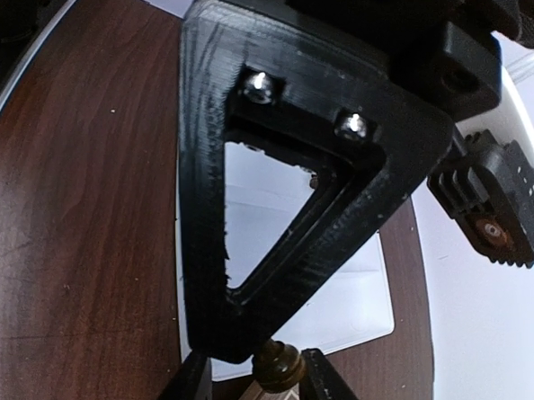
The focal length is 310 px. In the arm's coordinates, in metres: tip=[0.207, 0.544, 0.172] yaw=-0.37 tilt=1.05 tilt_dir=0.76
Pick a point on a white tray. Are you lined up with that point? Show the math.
White tray: at (349, 313)
Spot straight below the gripper: (255, 363)
Offset right in the image ~ 0.258 m
Offset up in the image ~ 0.044 m
Image right, in the arm's axes = (cos(yaw), sin(yaw)) = (cos(-0.37), sin(-0.37)) = (0.932, -0.362)
Image up, in the arm's axes = (-sin(yaw), cos(yaw)) = (0.362, 0.932)
Move = offset right * image right + offset up * image up = 0.258 * (0.932, -0.362) + 0.044 * (0.362, 0.932) = (0.256, -0.052) m
Goal = tip + move = (0.207, 0.544) + (0.256, -0.052) = (0.463, 0.492) m
Distance to move = sqrt(0.256**2 + (-0.052)**2) = 0.261 m
Lined up (within 0.02 m)? 0.261 >= 0.02, so no
